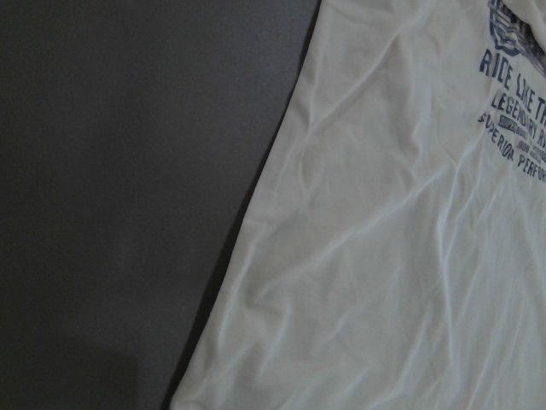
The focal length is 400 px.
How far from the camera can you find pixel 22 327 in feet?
0.431

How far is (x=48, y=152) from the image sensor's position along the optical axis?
0.436ft

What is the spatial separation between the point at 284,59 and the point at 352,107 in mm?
44

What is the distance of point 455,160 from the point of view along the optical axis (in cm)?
24.7

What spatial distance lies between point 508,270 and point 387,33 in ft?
0.631

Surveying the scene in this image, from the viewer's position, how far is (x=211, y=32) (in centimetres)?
16.1

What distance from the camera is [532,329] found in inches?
12.18

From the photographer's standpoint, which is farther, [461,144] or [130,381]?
[461,144]

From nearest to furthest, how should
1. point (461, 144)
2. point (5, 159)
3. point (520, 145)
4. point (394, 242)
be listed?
point (5, 159) < point (394, 242) < point (461, 144) < point (520, 145)

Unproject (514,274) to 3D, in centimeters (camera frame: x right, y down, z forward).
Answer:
(17.7, 4.9, 29.1)

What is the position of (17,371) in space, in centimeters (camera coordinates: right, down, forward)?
(-8.5, 5.4, 13.1)

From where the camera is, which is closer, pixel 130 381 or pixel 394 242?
pixel 130 381

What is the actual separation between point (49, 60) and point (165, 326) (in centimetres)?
10.4

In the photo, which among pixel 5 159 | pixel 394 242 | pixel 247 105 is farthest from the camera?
pixel 394 242

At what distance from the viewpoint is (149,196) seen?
151mm

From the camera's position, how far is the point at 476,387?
0.891 feet

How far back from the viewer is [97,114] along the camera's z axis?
140 millimetres

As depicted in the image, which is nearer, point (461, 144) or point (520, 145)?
point (461, 144)

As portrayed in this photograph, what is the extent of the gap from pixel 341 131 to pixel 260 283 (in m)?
0.085

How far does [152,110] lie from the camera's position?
151mm

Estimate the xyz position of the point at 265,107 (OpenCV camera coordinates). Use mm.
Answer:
(-3, -45, 177)

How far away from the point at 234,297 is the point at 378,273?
0.286 feet
